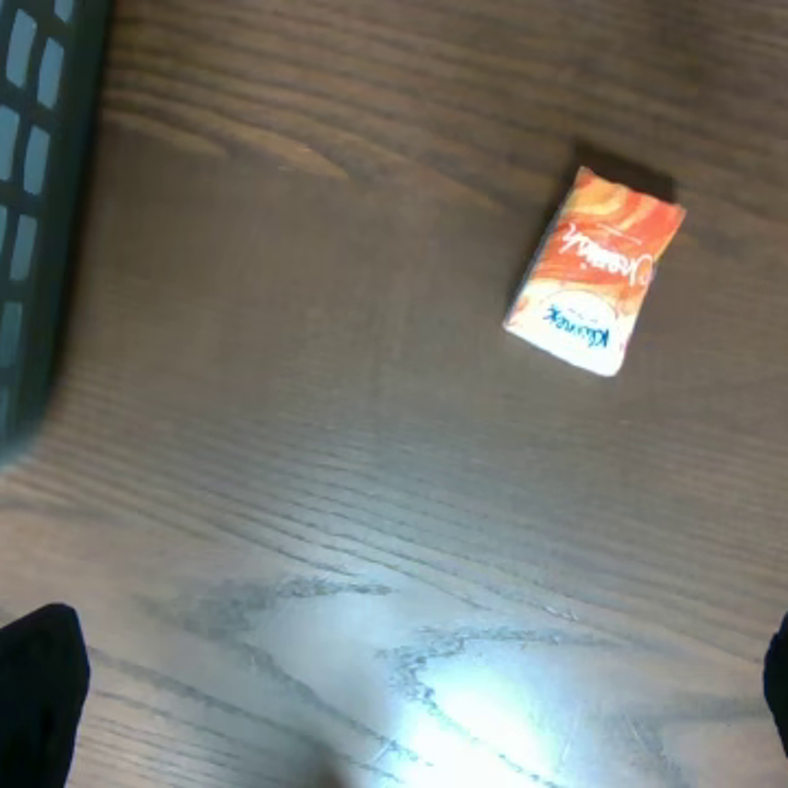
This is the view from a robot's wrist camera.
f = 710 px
1. Would the orange packet turn out too wide for fingers spreading to 3 centimetres?
Yes
2. Which way, right or left, should the orange packet be shifted to be centred horizontally in the image?
Left
